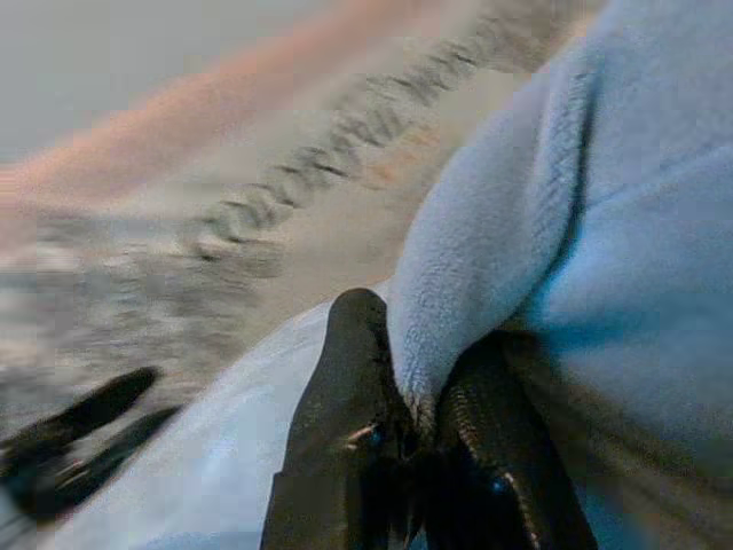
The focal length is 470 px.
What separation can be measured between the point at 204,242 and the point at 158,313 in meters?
0.105

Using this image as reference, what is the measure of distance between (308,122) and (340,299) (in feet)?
2.150

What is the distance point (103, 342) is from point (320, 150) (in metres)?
0.384

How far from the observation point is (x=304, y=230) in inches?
26.25

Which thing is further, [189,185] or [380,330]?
[189,185]

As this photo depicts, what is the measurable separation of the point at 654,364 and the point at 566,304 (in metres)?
0.015

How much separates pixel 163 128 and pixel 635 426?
2.130ft

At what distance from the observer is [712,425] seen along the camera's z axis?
65 millimetres

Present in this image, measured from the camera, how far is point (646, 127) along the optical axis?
0.064m

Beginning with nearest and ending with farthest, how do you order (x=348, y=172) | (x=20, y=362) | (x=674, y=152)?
(x=674, y=152), (x=20, y=362), (x=348, y=172)

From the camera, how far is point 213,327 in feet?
1.965

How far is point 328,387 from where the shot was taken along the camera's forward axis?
0.064 metres

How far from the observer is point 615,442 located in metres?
0.071

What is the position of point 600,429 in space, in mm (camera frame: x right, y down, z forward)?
(36, 24, 71)

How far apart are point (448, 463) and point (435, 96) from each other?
0.820 m

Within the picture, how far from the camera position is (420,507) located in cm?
6.2

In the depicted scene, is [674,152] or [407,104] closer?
[674,152]

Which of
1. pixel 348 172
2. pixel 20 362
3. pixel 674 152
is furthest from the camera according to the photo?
pixel 348 172

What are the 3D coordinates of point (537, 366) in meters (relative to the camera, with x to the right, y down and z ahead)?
(0.027, 0.014, 0.072)

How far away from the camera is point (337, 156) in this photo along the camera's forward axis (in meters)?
0.703

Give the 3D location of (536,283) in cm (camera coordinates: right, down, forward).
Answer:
(2.5, 0.2, 6.8)

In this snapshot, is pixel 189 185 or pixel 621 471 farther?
pixel 189 185

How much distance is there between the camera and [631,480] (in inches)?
2.79
